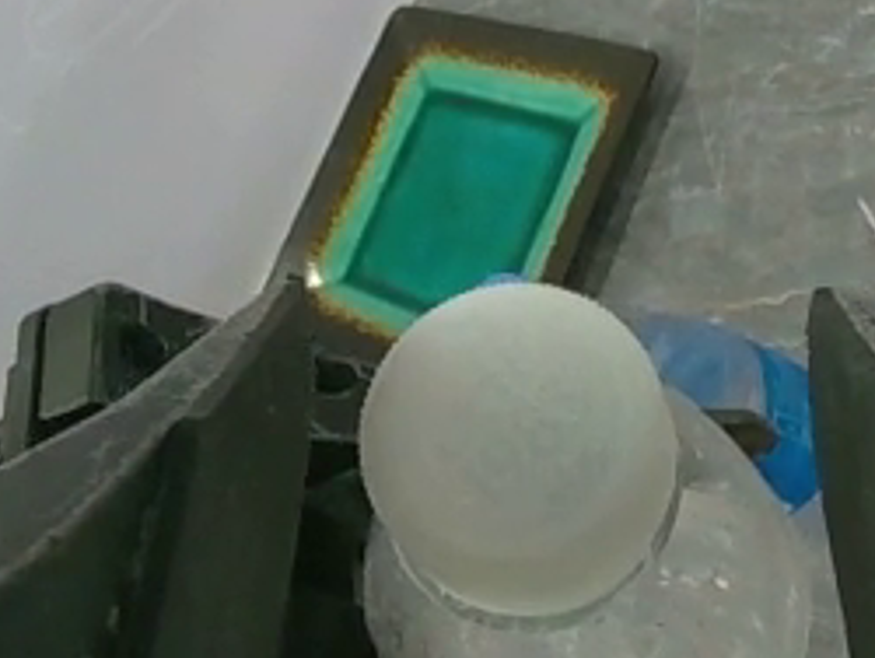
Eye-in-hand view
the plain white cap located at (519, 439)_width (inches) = 1.3
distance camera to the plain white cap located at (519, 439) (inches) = 5.6
